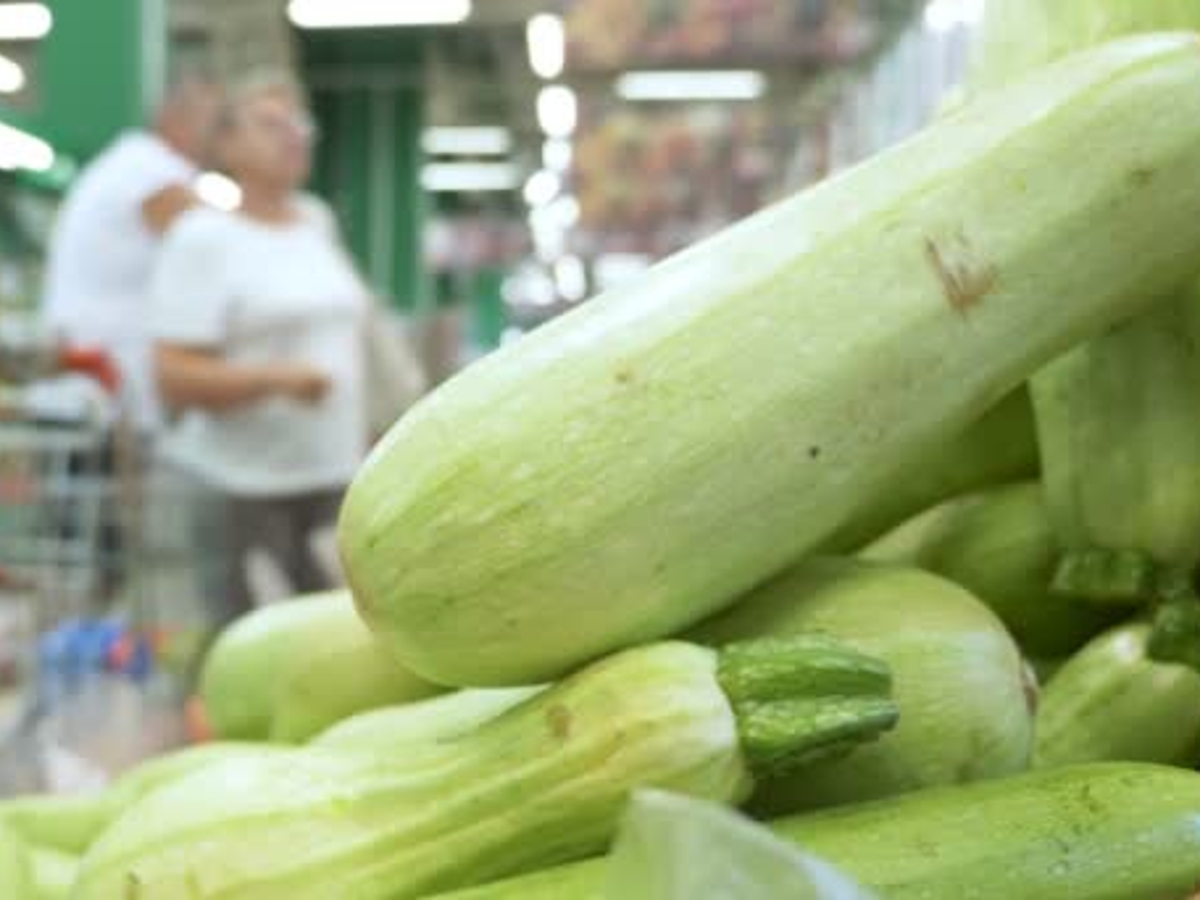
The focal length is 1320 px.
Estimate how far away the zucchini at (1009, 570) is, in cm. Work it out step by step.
Endpoints: (940, 504), (1054, 660)
Physical size ≈ 9.0 cm
Size in the image = √((1054 − 940)² + (660 − 504)²) = 193 px
Distance from the camera = focal length × physical size ÷ size in the image = 1320 × 9.0 ÷ 193 = 61.6 cm
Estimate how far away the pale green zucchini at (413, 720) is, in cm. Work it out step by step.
Endpoints: (308, 741), (546, 688)
Physical size ≈ 11.0 cm
Size in the image = √((546 − 308)² + (741 − 688)²) = 244 px
Distance from the camera = focal length × physical size ÷ size in the image = 1320 × 11.0 ÷ 244 = 59.5 cm
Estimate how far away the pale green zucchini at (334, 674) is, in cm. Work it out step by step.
Endpoints: (211, 736), (406, 669)
Physical size ≈ 11.7 cm
Size in the image = √((406 − 211)² + (736 − 669)²) = 206 px
Distance from the camera = focal length × physical size ÷ size in the image = 1320 × 11.7 ÷ 206 = 75.0 cm
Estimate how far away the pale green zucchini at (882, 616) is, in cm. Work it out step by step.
Endpoints: (686, 637), (1013, 637)
Physical size ≈ 12.2 cm
Size in the image = 1013 − 686 = 327 px
Distance from the camera = focal length × physical size ÷ size in the image = 1320 × 12.2 ÷ 327 = 49.2 cm
